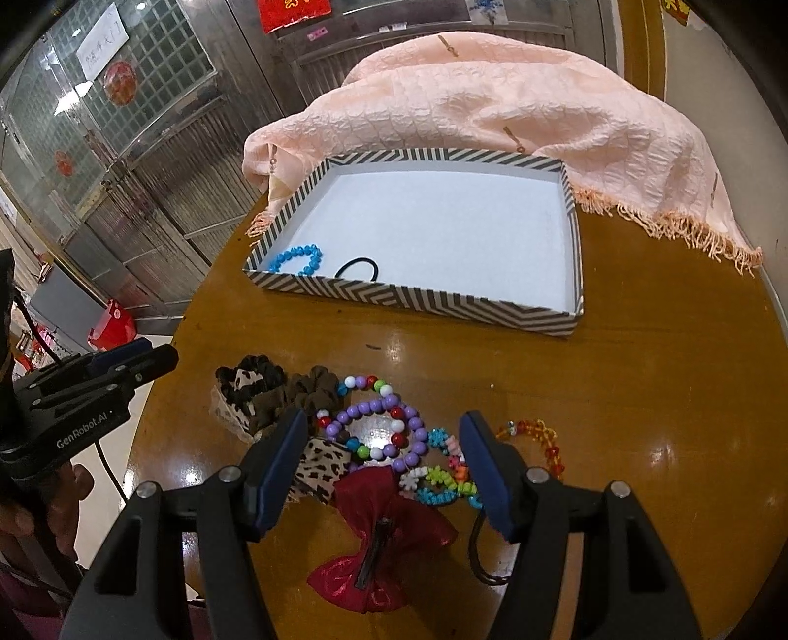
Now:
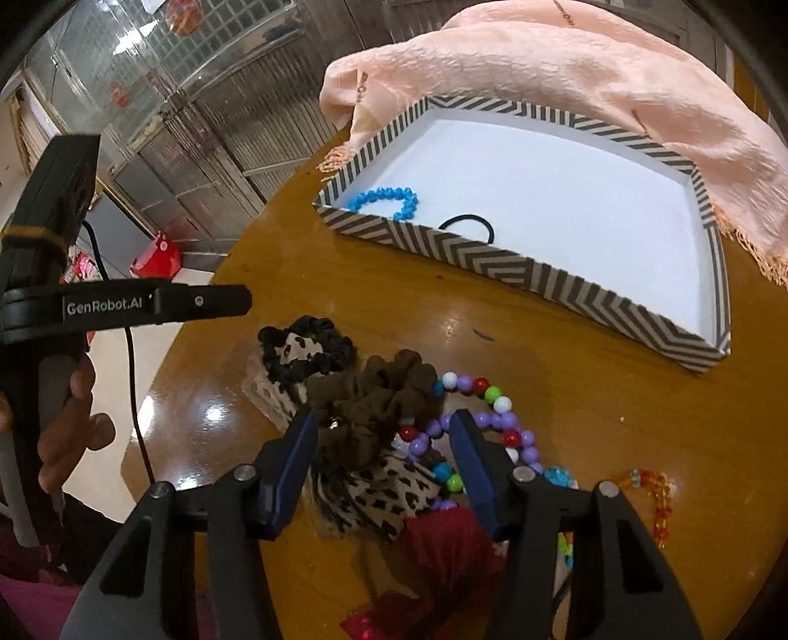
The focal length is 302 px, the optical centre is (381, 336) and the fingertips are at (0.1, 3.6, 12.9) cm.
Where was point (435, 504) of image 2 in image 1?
[351, 468]
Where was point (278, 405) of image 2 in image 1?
[236, 420]
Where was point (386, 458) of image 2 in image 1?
[311, 441]
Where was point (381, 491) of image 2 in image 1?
[314, 467]
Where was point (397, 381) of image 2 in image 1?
[311, 387]
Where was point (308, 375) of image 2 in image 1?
[253, 395]
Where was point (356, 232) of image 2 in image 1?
[277, 287]
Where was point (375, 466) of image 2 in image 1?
[306, 449]
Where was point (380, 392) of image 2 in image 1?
[299, 396]
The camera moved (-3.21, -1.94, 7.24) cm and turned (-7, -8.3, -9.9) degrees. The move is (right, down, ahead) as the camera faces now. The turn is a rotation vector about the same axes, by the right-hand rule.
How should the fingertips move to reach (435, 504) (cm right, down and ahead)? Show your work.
In image 1: (351, 468)
Lens distortion: too large to triangulate
Estimated depth ≈ 13.2 cm
Right of the camera ≈ 2.7 cm
Down from the camera ≈ 8.4 cm
Offset = (right, down, depth) − fingertips = (2.7, 8.4, 13.2) − (0.1, 3.6, 12.9) = (2.6, 4.8, 0.3) cm
Is that point where the fingertips would close? no
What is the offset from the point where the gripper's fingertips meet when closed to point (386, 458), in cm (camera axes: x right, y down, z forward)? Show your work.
In image 1: (311, 441)
Lens distortion: small
Without the rotation = (311, 441) rotated by (7, 8.3, 9.9) degrees = (344, 390)
Shift in y = 390 − 458 = -68 px
Pixels from centre = 390 − 336 = 54 px
Depth = (focal length × move down − pixels from centre × move ahead) ÷ shift = (302 × (-1.94) − 54 × 7.24) ÷ (-68) = (-585.88 − 390.96) ÷ (-68) = -976.84 ÷ (-68) = 14.4 cm
Right of the camera ≈ 0.3 cm
Down from the camera ≈ 6.2 cm
Offset = (right, down, depth) − fingertips = (0.3, 6.2, 14.4) − (0.1, 3.6, 12.9) = (0.2, 2.6, 1.5) cm
Is that point where the fingertips would close? no
